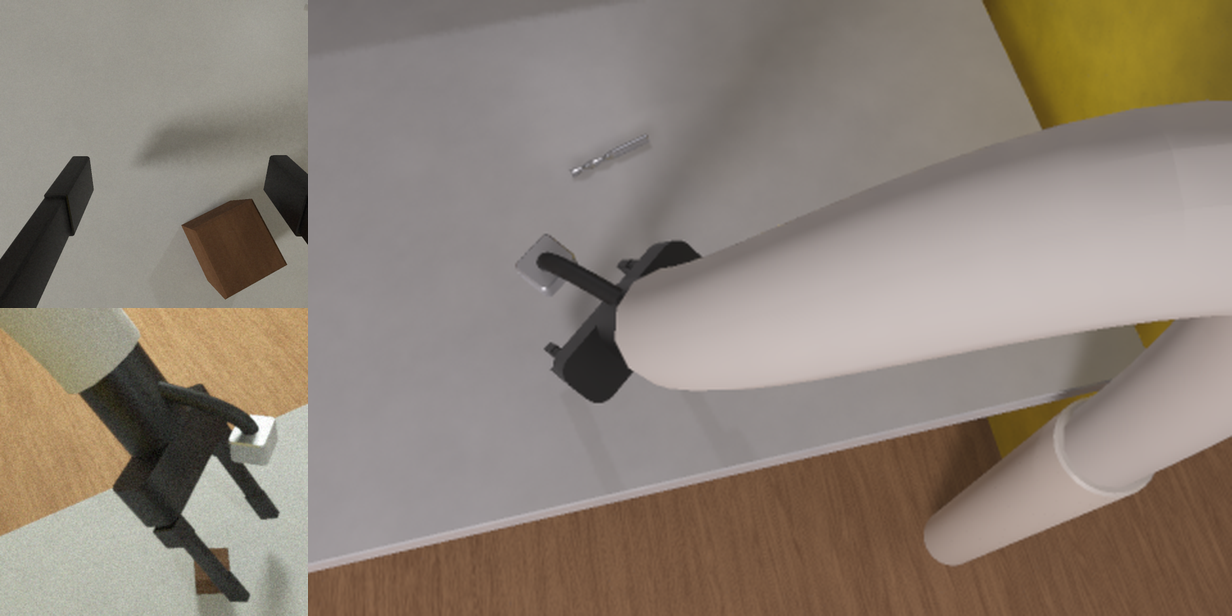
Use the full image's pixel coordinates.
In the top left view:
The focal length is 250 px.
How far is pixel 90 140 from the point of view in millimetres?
168

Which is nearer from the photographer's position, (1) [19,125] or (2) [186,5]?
(1) [19,125]

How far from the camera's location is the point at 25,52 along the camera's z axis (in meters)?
0.179

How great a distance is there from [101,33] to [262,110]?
5.04 inches

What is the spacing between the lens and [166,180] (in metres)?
0.165

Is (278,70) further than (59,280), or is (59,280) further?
(278,70)

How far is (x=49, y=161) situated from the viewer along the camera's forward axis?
163 mm

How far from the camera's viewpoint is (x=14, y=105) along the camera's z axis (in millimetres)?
170

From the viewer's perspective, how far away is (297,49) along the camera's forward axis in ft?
0.625

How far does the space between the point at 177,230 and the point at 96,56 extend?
132mm

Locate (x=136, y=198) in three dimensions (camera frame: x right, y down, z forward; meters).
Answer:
(-0.011, 0.029, 0.161)

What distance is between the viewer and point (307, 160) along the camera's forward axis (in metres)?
0.172

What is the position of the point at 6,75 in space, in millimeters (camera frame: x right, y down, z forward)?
(-101, -54, 174)

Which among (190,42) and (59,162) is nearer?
(59,162)

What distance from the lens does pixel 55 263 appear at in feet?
0.299

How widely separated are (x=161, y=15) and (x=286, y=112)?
115mm

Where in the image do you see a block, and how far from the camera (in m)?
[233,246], 0.124 m

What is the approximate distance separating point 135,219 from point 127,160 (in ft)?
0.123
